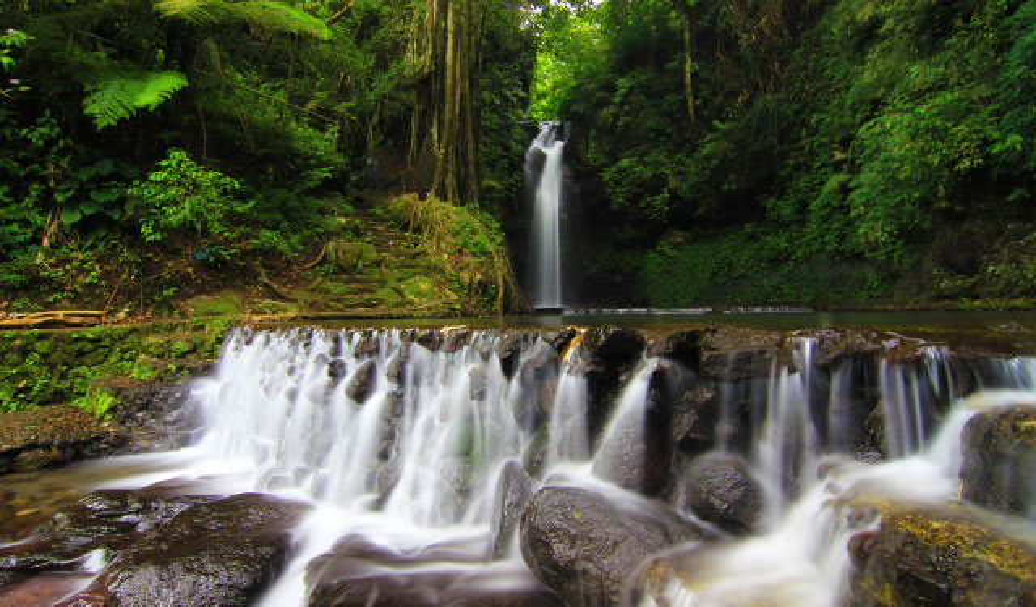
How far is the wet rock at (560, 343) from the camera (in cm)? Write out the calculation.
Edges: (553, 348), (578, 328)
Real size ~ 28.4 cm
Apparent size = sqrt((578 - 553)**2 + (348 - 328)**2) = 32 px
Focal length ~ 520 px
Depth = focal length * real size / apparent size = 520 * 28.4 / 32 = 461.5 cm
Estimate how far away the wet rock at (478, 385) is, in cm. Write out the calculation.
Edges: (478, 365), (478, 401)
Real size ~ 34.4 cm
Apparent size = 401 - 365 = 36 px
Depth = focal length * real size / apparent size = 520 * 34.4 / 36 = 496.9 cm
